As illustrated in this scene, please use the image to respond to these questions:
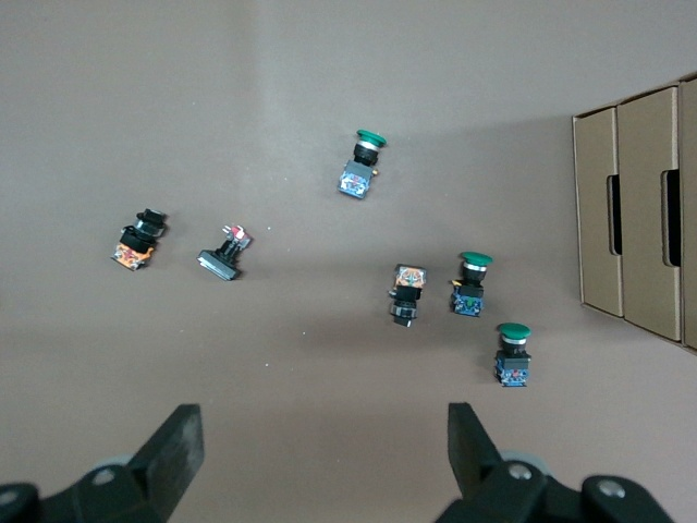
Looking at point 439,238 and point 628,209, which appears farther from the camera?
point 439,238

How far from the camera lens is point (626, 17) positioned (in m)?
0.510

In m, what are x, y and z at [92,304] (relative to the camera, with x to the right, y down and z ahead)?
(-0.345, 0.055, 0.556)

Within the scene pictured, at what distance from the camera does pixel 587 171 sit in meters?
0.509

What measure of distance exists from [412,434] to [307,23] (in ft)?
1.811

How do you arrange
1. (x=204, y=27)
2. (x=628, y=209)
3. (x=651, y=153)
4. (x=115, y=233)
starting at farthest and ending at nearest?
1. (x=115, y=233)
2. (x=204, y=27)
3. (x=628, y=209)
4. (x=651, y=153)

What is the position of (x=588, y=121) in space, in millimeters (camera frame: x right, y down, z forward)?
(280, -168, 494)

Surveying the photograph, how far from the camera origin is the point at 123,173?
0.533 meters

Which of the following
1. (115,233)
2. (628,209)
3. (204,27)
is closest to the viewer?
(628,209)

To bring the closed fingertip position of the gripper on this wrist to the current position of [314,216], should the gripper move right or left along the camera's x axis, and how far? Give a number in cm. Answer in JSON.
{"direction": "left", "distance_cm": 3.7}

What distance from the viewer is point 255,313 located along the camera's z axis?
22.01 inches

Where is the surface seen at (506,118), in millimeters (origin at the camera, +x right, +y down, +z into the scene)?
(195, -182, 526)

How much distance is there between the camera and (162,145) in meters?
0.528

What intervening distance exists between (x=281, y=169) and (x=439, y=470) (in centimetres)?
46.7

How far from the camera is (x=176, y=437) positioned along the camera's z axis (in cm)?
13.0

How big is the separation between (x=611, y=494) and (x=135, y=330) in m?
0.585

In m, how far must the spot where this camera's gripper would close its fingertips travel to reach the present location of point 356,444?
0.464

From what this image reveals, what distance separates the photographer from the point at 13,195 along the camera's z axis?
536 millimetres

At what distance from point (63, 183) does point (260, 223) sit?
0.843 ft

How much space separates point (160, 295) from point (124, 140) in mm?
203

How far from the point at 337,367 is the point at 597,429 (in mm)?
376

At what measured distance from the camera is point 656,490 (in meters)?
0.598

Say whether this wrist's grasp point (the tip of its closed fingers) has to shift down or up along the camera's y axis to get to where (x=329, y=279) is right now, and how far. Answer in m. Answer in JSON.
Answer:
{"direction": "up", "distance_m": 0.039}

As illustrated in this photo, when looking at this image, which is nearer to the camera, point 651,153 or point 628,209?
point 651,153

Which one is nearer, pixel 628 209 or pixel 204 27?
pixel 628 209

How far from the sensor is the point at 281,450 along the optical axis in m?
0.587

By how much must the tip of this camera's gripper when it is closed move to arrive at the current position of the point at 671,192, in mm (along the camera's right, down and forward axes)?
(306, -125, 221)
